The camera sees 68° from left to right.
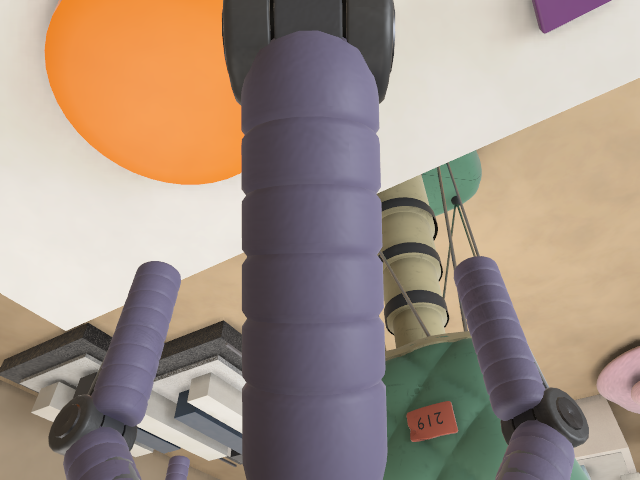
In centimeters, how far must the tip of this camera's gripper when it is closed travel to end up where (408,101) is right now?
24.4

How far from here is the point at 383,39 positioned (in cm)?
4.4

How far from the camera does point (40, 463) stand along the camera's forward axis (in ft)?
8.22

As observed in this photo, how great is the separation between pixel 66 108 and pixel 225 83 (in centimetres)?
11.0

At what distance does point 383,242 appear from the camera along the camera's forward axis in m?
1.04

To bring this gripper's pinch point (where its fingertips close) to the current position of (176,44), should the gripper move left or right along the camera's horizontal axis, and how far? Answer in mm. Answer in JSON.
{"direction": "left", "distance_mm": 84}

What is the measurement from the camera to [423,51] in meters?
0.32

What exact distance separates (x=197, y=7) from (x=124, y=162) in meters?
0.13

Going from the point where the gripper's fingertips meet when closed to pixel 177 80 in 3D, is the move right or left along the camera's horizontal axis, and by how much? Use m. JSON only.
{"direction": "left", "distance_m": 0.088}

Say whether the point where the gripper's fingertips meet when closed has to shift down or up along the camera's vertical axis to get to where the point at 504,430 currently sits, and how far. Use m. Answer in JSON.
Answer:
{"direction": "down", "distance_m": 0.060}

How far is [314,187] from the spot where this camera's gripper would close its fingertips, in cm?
9.1

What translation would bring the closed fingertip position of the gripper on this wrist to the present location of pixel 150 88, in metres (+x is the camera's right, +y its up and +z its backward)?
(-0.106, 0.085, -0.170)

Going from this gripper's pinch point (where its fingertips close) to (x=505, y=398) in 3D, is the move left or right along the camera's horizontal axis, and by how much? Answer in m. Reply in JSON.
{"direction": "right", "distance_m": 0.047}

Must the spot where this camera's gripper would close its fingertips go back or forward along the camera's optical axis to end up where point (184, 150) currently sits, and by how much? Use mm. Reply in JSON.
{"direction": "forward", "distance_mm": 203}

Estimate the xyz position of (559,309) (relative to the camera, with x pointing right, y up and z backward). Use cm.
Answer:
(105.7, -30.7, -210.5)

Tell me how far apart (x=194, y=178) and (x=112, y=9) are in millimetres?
124

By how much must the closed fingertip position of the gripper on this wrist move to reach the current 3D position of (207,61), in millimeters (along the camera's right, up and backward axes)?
(-67, 97, -157)

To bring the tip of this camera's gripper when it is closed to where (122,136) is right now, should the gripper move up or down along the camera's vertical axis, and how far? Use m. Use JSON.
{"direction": "up", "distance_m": 0.060}

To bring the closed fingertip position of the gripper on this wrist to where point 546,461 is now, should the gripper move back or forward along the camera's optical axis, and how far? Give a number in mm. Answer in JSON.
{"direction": "back", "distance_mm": 30}

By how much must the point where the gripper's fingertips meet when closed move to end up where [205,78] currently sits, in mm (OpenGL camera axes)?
(-70, 90, -165)
